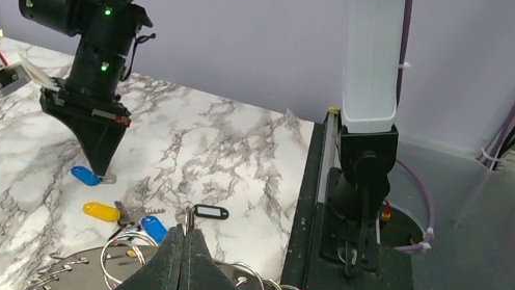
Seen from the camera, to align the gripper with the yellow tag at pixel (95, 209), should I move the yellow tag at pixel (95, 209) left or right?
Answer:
Right.
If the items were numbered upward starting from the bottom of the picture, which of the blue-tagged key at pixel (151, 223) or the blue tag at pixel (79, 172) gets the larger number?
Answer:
The blue tag.
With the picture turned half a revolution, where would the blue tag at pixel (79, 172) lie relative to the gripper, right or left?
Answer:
Right.
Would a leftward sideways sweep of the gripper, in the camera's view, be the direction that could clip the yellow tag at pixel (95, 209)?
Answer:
Yes.
